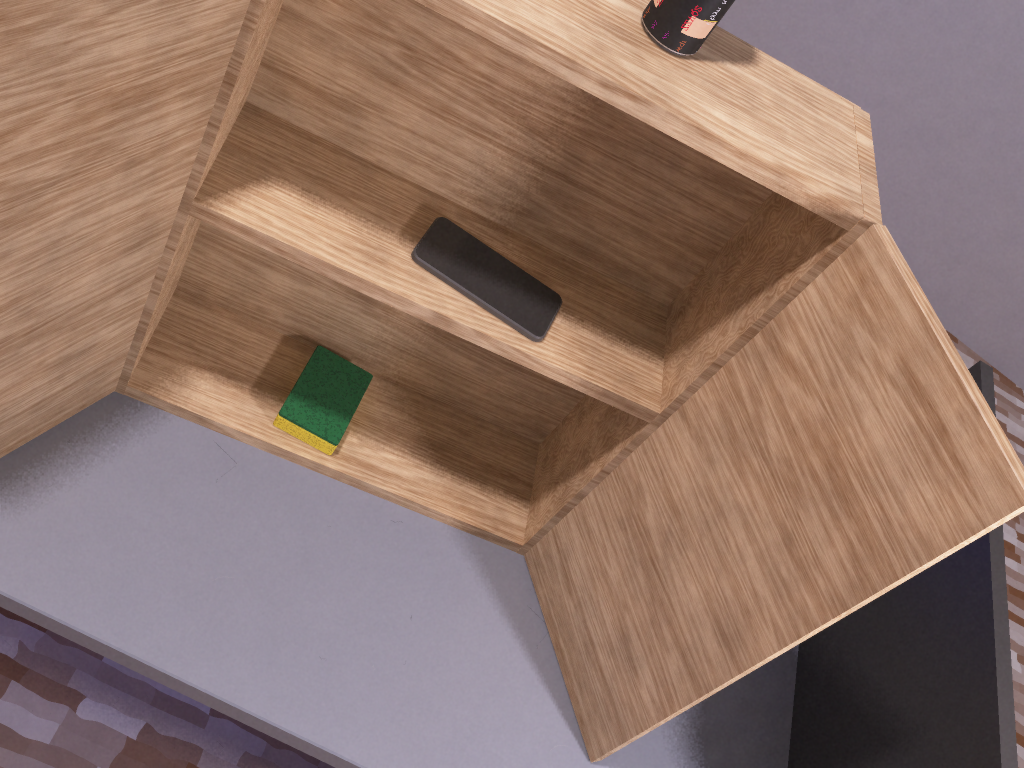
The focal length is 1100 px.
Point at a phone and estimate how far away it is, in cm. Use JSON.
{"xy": [487, 278], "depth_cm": 104.9}
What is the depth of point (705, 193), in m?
1.048
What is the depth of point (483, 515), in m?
1.275
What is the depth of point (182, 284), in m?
1.250
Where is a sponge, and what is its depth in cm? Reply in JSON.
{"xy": [323, 400], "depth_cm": 122.7}
